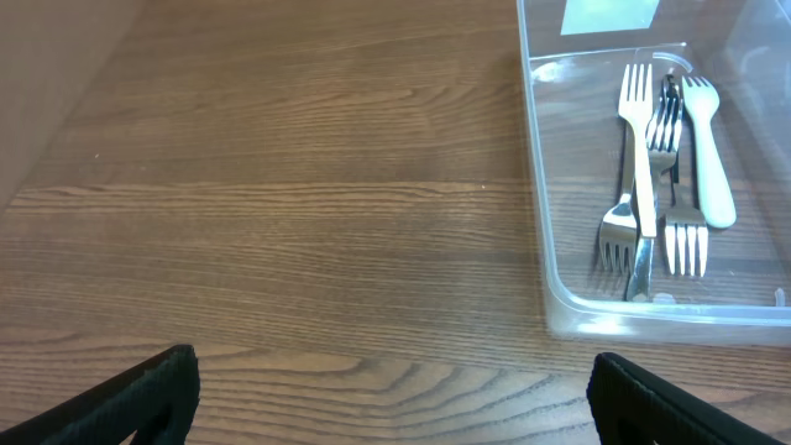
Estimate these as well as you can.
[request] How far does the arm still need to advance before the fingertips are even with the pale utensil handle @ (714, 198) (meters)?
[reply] About 0.211 meters along the axis.
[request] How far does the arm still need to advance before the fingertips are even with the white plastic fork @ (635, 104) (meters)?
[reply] About 0.302 meters along the axis.
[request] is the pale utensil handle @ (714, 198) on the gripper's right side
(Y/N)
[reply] Y
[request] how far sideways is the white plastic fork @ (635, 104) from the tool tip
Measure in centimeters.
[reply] Should be 21.7 centimeters to the right.
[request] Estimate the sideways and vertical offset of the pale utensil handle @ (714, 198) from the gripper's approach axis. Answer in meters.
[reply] Shift 0.244 meters to the right and 0.044 meters down.
